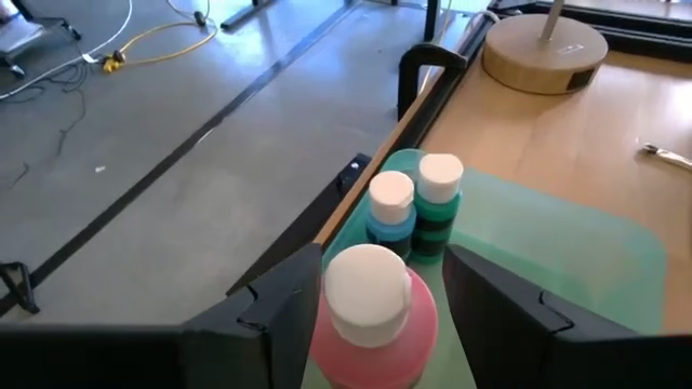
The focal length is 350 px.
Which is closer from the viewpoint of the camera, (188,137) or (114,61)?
(188,137)

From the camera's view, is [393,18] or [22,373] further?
[393,18]

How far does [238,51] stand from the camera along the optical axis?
2.22 m

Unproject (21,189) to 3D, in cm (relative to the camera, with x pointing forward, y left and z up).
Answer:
(155.7, 147.6, 3.7)

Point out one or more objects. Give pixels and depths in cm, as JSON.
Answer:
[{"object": "pink-red bottle", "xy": [372, 323], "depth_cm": 10.0}]

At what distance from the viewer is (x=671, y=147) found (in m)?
0.35

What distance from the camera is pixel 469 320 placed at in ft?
0.29

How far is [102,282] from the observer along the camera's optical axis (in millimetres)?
1240

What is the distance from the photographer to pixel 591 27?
471mm

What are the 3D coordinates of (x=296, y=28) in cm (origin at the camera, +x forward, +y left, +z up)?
(237.0, 35.7, 115.2)

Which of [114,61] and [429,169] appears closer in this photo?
[429,169]

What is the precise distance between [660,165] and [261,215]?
1.24 metres

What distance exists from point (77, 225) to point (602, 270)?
1733mm

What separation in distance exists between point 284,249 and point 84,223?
1.18 meters

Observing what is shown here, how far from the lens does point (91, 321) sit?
1.15 meters

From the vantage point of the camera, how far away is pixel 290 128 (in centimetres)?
171.8

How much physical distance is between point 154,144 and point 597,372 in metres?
1.94

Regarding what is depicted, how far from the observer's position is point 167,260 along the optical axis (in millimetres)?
1282
